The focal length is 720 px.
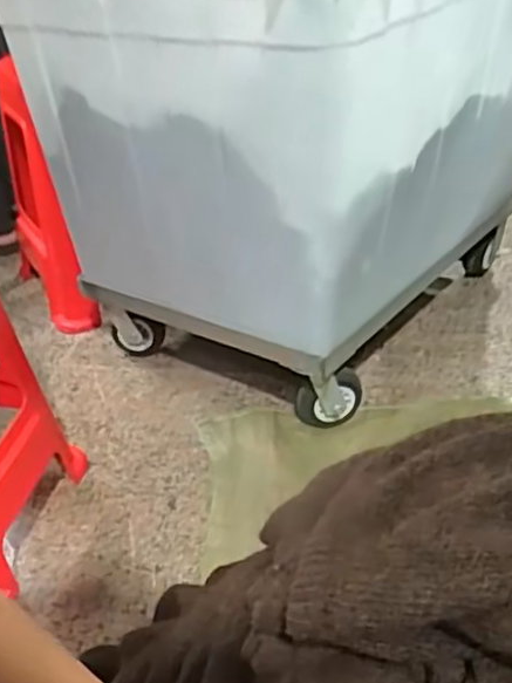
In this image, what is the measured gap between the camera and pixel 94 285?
4.972 feet

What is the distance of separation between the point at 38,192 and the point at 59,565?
0.927 metres

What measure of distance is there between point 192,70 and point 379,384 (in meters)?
0.681

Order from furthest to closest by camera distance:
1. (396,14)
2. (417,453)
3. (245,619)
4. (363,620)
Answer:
1. (396,14)
2. (245,619)
3. (417,453)
4. (363,620)

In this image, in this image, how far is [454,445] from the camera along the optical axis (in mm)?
549

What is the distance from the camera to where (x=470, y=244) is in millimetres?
1589

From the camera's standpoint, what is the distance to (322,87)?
1.019 m

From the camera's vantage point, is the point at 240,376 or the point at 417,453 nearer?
the point at 417,453

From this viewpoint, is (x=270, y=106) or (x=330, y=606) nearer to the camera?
(x=330, y=606)

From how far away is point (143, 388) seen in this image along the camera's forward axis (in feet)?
5.029

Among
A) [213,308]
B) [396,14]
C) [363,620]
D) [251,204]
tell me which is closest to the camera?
[363,620]

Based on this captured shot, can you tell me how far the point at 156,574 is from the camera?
3.481 feet

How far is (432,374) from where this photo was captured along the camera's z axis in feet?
4.861

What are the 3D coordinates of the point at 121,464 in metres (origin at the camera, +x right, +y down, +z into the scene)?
(-0.253, 0.232, 1.317)

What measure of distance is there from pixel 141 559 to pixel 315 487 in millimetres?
549

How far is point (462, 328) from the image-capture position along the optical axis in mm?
1644

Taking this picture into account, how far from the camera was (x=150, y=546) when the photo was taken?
1.125 meters

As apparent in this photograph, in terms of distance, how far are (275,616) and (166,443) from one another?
2.787ft

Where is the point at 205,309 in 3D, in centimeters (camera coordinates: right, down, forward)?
(-9.7, -5.0, 139.8)

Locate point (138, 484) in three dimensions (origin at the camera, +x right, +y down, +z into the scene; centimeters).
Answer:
(-21.2, 25.9, 126.1)

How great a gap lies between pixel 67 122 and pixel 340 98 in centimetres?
53.0

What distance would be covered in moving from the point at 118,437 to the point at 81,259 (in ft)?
1.253

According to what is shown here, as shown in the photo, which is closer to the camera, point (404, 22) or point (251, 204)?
point (404, 22)
